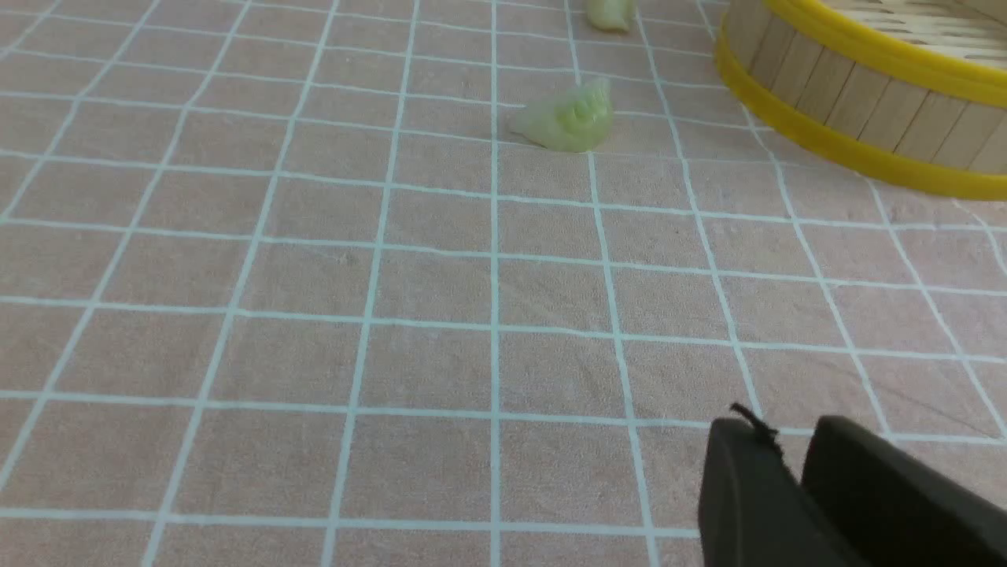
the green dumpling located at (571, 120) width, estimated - 0.046 m
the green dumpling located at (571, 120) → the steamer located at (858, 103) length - 0.146 m
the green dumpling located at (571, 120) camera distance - 0.359 m
